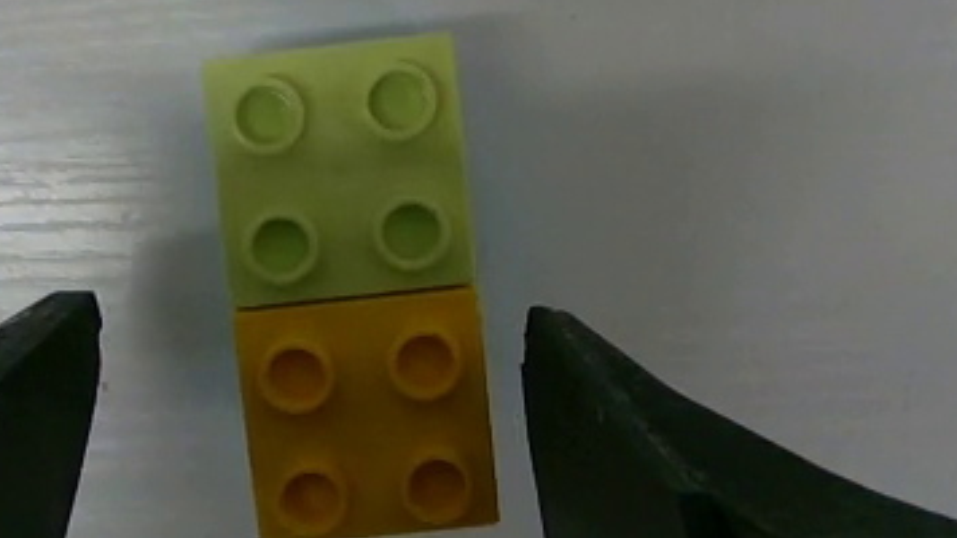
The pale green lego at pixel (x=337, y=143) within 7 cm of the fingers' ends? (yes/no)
yes

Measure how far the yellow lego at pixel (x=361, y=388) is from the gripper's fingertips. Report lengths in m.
0.02 m

